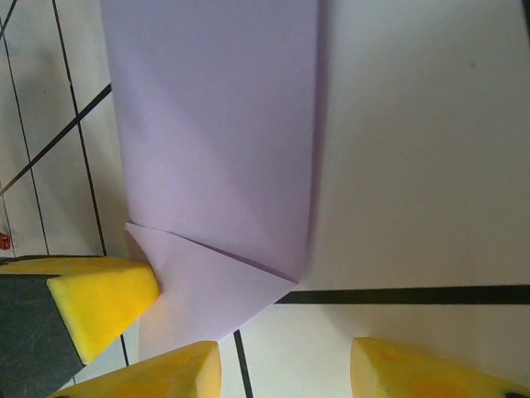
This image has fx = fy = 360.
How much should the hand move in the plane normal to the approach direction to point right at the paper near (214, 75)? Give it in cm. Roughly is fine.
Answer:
left by 2, then up by 6
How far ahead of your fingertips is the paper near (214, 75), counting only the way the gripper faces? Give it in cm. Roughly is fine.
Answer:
6
